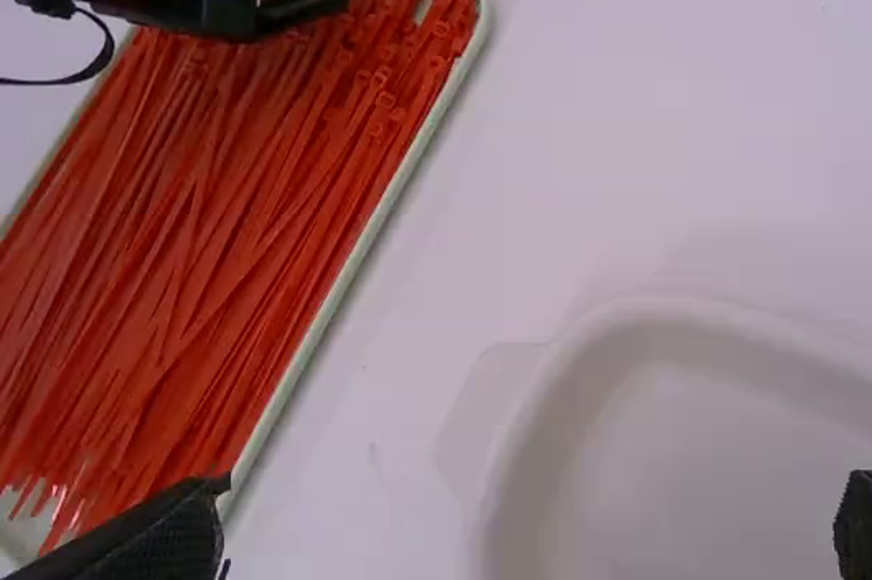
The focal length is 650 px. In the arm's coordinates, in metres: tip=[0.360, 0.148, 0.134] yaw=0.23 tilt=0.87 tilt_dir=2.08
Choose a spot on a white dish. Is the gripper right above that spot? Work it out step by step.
White dish: at (742, 341)
Where the gripper would land: (674, 521)
Gap right in the picture ≈ 0.032 m
Gap up in the picture ≈ 0.060 m
Picture right, in the arm's axes = (cos(yaw), sin(yaw)) = (cos(0.23), sin(0.23)) = (0.974, 0.228)
Picture up, in the arm's axes = (-sin(yaw), cos(yaw)) = (-0.228, 0.974)
Move = gap right * picture right + gap up * picture up = 0.032 * (0.974, 0.228) + 0.060 * (-0.228, 0.974) = (0.017, 0.066) m
Target = tip + move = (0.360, 0.148) + (0.017, 0.066) = (0.377, 0.214) m
Distance to move = sqrt(0.017^2 + 0.066^2) = 0.068 m
Lined up (within 0.02 m)? 0.068 >= 0.02, so no
